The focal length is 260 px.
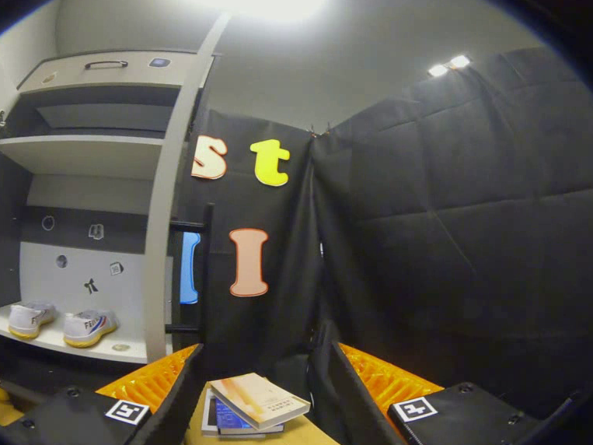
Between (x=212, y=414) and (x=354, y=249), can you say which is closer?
(x=212, y=414)

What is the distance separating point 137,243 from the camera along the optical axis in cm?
55.1

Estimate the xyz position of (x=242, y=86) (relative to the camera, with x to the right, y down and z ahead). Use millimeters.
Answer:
(-276, -876, 1183)

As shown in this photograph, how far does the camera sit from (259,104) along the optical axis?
121.4 centimetres

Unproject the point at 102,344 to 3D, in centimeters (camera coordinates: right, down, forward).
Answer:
(-36.6, 25.9, 31.0)

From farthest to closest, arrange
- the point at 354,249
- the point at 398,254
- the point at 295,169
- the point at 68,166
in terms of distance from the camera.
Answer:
the point at 295,169, the point at 354,249, the point at 398,254, the point at 68,166

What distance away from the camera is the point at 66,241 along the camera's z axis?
0.445 metres

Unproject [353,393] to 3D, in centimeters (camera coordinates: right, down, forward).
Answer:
(2.9, 8.7, 8.6)

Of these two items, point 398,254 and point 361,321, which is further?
point 361,321

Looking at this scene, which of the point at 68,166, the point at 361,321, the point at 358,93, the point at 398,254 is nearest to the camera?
the point at 68,166

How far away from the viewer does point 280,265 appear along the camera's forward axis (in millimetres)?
1085

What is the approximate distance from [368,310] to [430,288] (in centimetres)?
29.8

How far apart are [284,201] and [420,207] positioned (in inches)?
25.95

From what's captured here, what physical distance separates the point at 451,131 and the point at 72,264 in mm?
1093

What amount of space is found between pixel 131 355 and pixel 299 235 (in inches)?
36.05

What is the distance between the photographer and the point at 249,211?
1.067m

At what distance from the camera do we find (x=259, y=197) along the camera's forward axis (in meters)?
1.105

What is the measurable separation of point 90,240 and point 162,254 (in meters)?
0.565

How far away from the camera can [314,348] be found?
1005 mm

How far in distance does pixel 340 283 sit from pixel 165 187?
2.976 ft

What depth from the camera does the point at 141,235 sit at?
22.01 inches

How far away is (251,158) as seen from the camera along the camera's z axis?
1127 millimetres

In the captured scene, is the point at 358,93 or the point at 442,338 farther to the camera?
the point at 358,93
